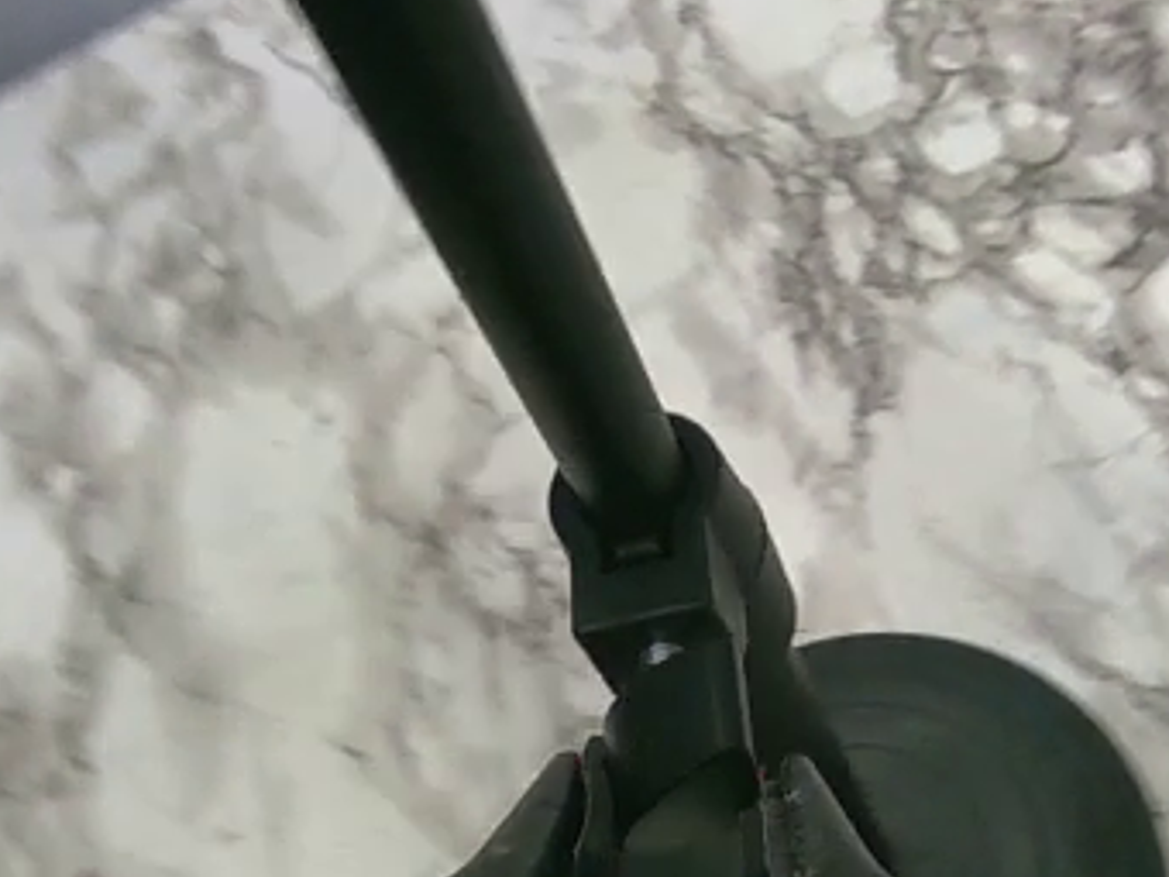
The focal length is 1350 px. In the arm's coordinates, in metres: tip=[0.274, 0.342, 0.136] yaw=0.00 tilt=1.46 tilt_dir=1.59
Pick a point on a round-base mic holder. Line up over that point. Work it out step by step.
Round-base mic holder: at (1009, 803)
Going straight down, the gripper lands at: (697, 791)
Offset right in the image ≈ 0.028 m
Offset up in the image ≈ 0.050 m
Image right, in the arm's axes = (cos(yaw), sin(yaw)) = (cos(0.00), sin(0.00)) = (1.000, 0.000)
Image up, in the arm's axes = (-sin(yaw), cos(yaw)) = (0.000, 1.000)
Move = offset right · image right + offset up · image up = 0.028 · (1.000, 0.000) + 0.050 · (0.000, 1.000) = (0.028, 0.050) m
New position = tip + move = (0.274, 0.342) + (0.028, 0.050) = (0.302, 0.392) m
Length of the move = √(0.028² + 0.050²) = 0.057 m
Lined up before the move (within 0.02 m)? 0.057 ≥ 0.02, so no
